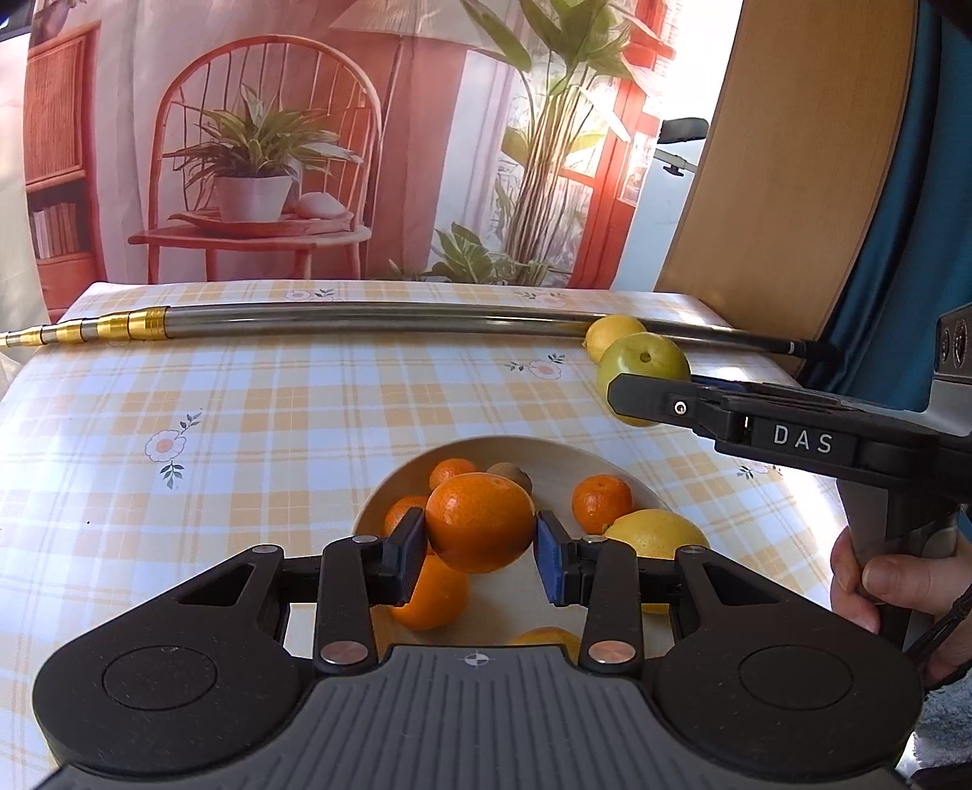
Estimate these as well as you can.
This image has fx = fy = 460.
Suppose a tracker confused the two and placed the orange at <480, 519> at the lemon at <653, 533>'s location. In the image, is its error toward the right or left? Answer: right
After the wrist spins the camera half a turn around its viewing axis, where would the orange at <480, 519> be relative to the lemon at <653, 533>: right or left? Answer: right
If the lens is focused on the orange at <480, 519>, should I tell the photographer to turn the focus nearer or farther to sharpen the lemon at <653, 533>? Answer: farther
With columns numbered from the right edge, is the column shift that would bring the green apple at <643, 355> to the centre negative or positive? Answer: positive
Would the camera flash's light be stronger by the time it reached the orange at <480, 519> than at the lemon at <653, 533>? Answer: yes
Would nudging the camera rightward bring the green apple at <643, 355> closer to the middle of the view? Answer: yes
